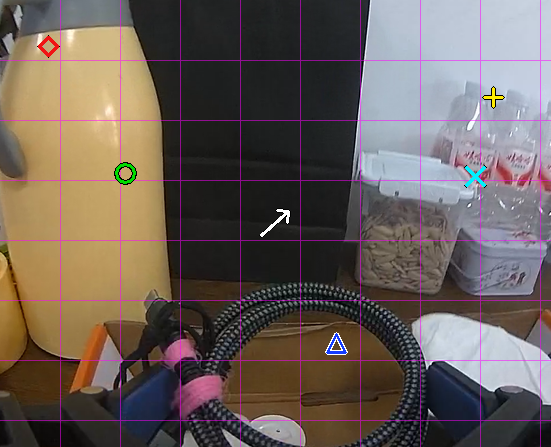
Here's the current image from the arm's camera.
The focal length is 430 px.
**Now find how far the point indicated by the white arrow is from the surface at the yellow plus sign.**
About 0.301 meters.

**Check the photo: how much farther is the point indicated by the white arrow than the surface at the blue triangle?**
Just about 0.150 meters.

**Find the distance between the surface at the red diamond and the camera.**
0.239 meters, roughly.

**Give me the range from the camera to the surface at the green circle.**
Looks like 0.289 meters.

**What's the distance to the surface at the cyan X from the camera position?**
The depth is 0.472 meters.

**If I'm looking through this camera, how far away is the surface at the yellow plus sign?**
Maybe 0.472 meters.

